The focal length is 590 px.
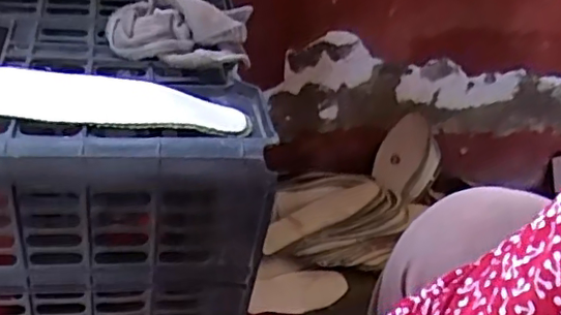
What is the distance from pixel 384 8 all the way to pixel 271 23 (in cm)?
16.4

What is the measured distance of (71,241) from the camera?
0.445 m

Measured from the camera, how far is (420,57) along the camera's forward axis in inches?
39.27

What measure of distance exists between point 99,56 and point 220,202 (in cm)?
18.2

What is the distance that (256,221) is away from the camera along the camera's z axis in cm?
46.9

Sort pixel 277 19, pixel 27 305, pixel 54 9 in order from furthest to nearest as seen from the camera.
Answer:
pixel 277 19
pixel 54 9
pixel 27 305

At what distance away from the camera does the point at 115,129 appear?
42.6 centimetres

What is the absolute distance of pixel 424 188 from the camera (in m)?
1.101

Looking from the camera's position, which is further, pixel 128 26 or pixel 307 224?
pixel 307 224

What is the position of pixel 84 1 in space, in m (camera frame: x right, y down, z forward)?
(-0.206, -0.164, 0.611)

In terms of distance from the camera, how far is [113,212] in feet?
1.421

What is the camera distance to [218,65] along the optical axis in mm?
519

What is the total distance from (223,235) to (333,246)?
511 millimetres

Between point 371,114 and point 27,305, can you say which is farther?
point 371,114

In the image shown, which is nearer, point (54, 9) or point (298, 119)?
point (54, 9)

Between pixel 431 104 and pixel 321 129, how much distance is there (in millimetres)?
184

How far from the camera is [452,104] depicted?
1.081 m

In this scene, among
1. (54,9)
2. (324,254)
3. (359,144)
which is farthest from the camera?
(359,144)

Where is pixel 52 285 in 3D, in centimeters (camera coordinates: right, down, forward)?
(-19.1, 10.8, 46.8)

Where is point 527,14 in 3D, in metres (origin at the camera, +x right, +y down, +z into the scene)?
(0.357, -0.209, 1.008)

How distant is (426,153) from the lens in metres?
1.047

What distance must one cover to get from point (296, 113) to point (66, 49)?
517mm

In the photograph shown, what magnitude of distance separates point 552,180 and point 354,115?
0.480m
